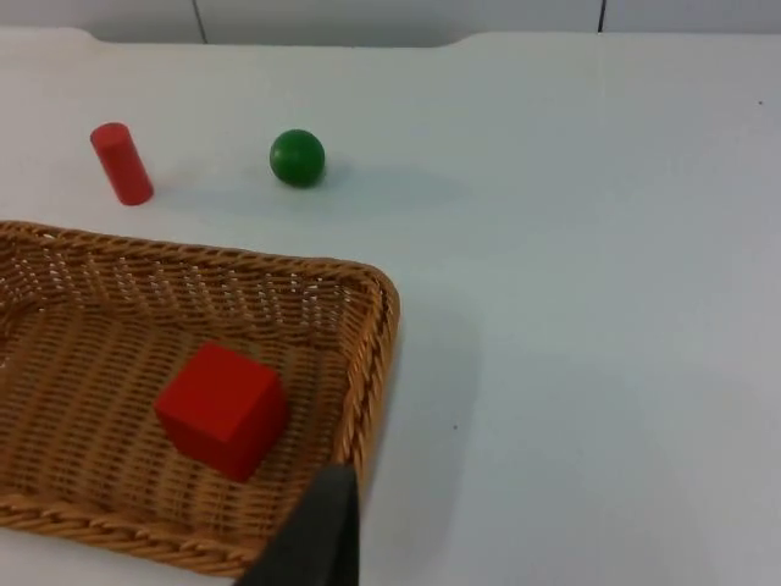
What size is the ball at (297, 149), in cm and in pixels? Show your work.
Actual size ≈ 4.3 cm
Opposite edges: (297, 130), (297, 186)
Size in pixels = 186 - 130 = 56 px
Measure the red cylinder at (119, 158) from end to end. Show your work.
Actual size ≈ 6.4 cm
Opposite edges: (105, 125), (139, 203)
Size in pixels = √((139 - 105)² + (203 - 125)²) = 85 px
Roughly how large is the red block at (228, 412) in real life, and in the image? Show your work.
Actual size ≈ 6.6 cm
Opposite edges: (178, 375), (272, 445)
Size in pixels = √((272 - 178)² + (445 - 375)²) = 117 px
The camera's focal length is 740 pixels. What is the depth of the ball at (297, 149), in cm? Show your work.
Distance from the camera = focal length · actual size / size in pixels = 740 · 4.3 / 56 = 56.8 cm
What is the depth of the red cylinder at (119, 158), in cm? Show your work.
Distance from the camera = focal length · actual size / size in pixels = 740 · 6.4 / 85 = 55.7 cm
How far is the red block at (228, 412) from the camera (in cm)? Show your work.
Distance from the camera = focal length · actual size / size in pixels = 740 · 6.6 / 117 = 41.7 cm
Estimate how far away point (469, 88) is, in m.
0.68
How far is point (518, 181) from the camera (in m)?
0.59
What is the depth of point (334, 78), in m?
0.70
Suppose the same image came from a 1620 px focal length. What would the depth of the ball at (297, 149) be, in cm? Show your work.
Distance from the camera = focal length · actual size / size in pixels = 1620 · 4.3 / 56 = 124.4 cm
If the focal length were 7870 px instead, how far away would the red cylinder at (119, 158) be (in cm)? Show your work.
Distance from the camera = focal length · actual size / size in pixels = 7870 · 6.4 / 85 = 592.6 cm
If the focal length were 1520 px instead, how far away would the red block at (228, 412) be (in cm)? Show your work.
Distance from the camera = focal length · actual size / size in pixels = 1520 · 6.6 / 117 = 85.7 cm
